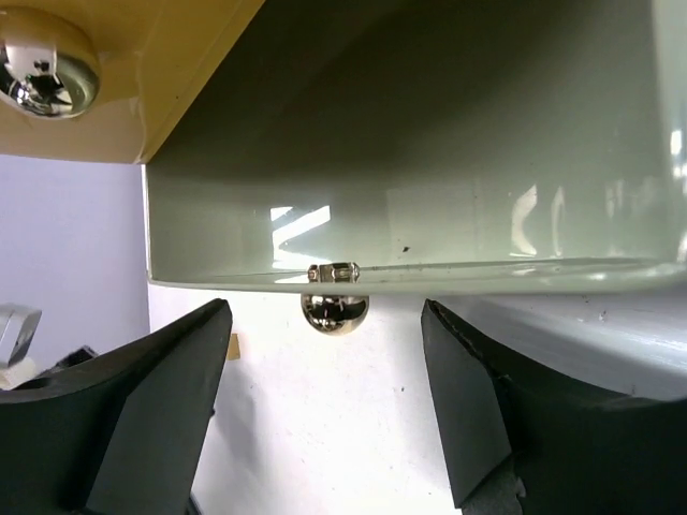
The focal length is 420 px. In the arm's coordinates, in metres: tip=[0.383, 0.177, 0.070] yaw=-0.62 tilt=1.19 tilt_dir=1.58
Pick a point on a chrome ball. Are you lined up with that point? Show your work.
Chrome ball: pixel (335, 315)
Spot straight below the gripper: (326, 310)
Gap right in the picture ≈ 0.014 m
Gap up in the picture ≈ 0.000 m
Picture right, in the arm's axes = (cos(yaw), sin(yaw)) = (cos(-0.62), sin(-0.62)) = (0.814, -0.581)
Picture up, in the arm's axes = (-sin(yaw), cos(yaw)) = (0.581, 0.814)
Move = gap right * picture right + gap up * picture up = 0.014 * (0.814, -0.581) + 0.000 * (0.581, 0.814) = (0.011, -0.008) m
Target = tip + move = (0.383, 0.177) + (0.011, -0.008) = (0.394, 0.169) m
Length of the move = sqrt(0.011^2 + (-0.008)^2) = 0.014 m
Lined up (within 0.02 m)? 0.014 < 0.02, so yes
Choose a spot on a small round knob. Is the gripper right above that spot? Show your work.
Small round knob: pixel (48, 59)
Spot straight below the gripper: (326, 310)
Gap right in the picture ≈ 0.011 m (measured parallel to the ground, though from here the point appears left of the landing spot)
Gap up in the picture ≈ 0.063 m
Picture right, in the arm's axes = (cos(yaw), sin(yaw)) = (cos(-0.62), sin(-0.62)) = (0.814, -0.581)
Picture up, in the arm's axes = (-sin(yaw), cos(yaw)) = (0.581, 0.814)
Move = gap right * picture right + gap up * picture up = 0.011 * (0.814, -0.581) + 0.063 * (0.581, 0.814) = (0.046, 0.045) m
Target = tip + move = (0.383, 0.177) + (0.046, 0.045) = (0.429, 0.222) m
Length of the move = sqrt(0.046^2 + 0.045^2) = 0.064 m
Lined up (within 0.02 m)? 0.064 >= 0.02, so no
